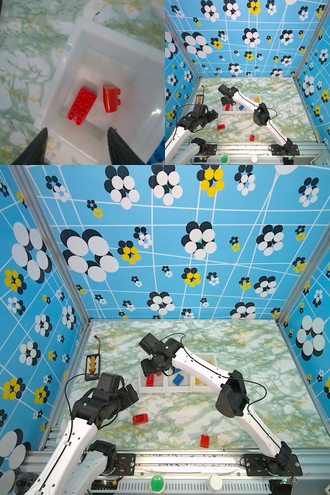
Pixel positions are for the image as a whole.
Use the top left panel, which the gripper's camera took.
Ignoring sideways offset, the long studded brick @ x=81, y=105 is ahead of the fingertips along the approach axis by 6.9 cm.
